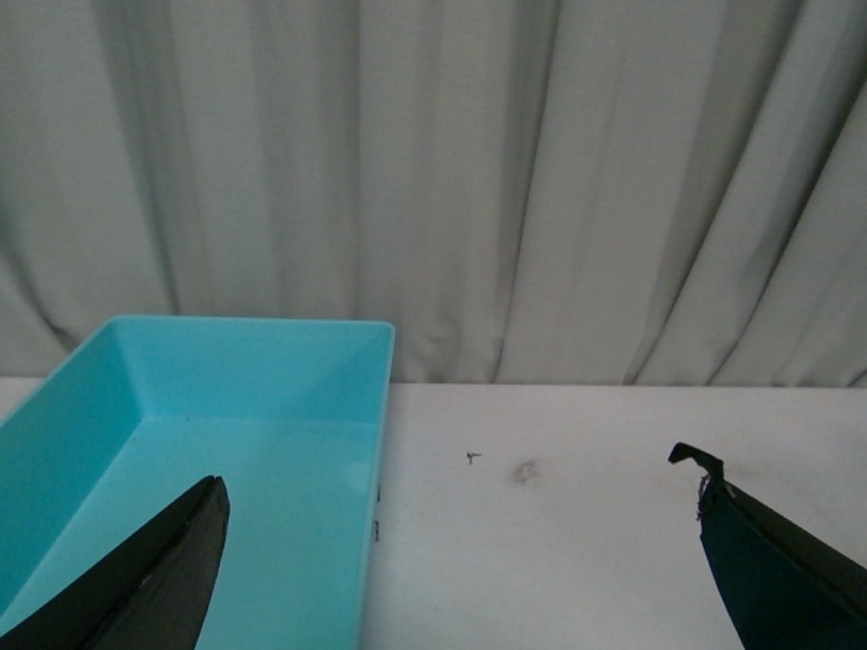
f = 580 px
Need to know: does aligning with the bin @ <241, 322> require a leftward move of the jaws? yes
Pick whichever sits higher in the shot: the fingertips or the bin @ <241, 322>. the bin @ <241, 322>
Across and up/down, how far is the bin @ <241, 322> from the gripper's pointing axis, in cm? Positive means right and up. -13.9, -14.5
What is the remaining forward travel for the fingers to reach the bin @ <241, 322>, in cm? 35.3
